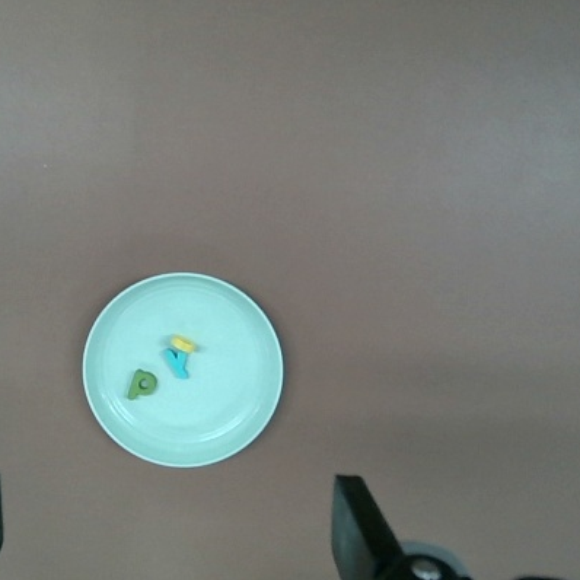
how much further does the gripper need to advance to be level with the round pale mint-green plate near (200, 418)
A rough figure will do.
41 cm
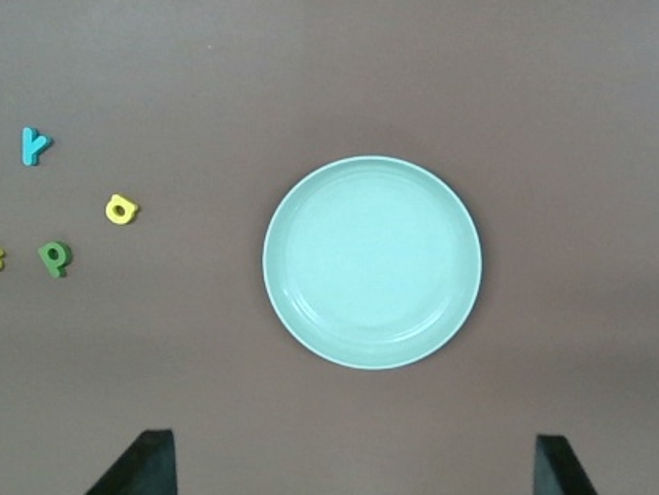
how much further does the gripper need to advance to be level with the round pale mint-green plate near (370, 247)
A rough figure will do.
41 cm
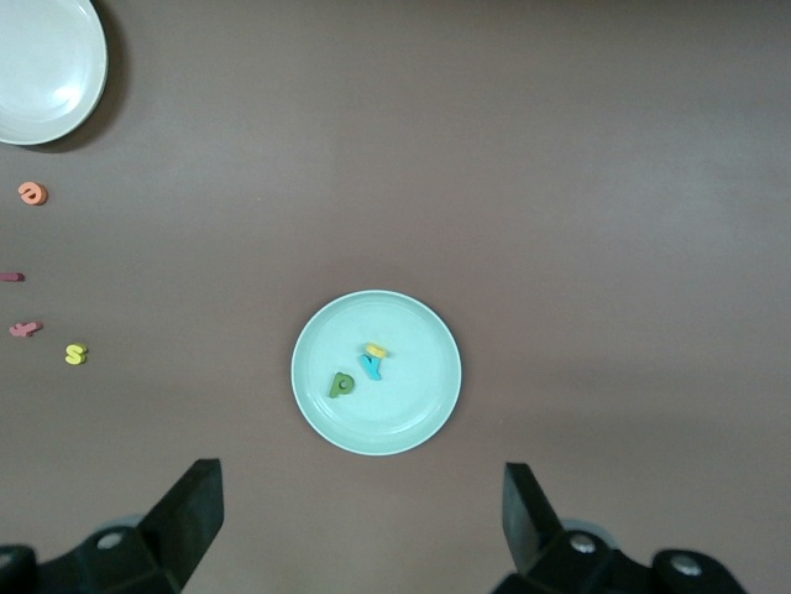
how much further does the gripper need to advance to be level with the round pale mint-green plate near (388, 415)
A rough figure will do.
41 cm
